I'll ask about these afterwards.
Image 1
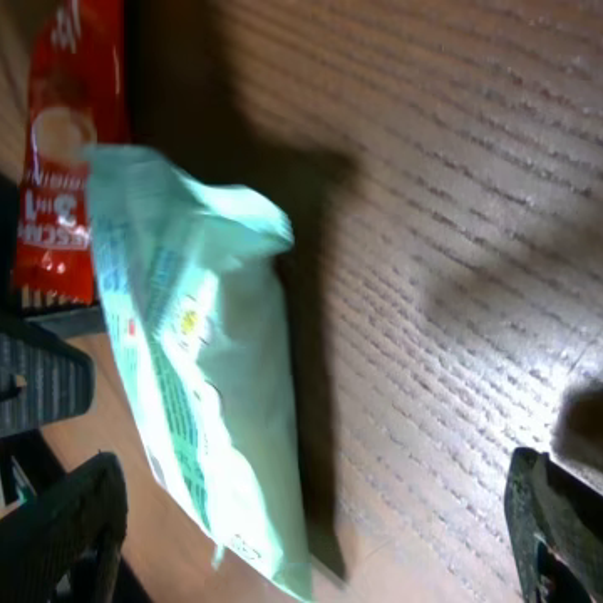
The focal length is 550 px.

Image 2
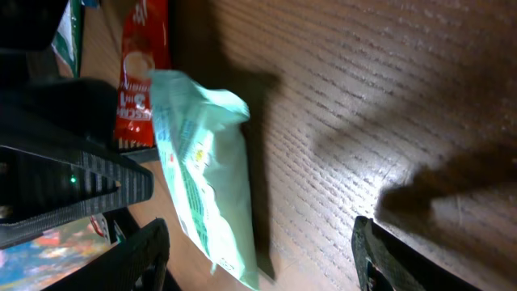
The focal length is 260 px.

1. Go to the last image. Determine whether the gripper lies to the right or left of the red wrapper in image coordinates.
right
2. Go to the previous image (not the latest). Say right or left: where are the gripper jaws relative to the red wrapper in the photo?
right
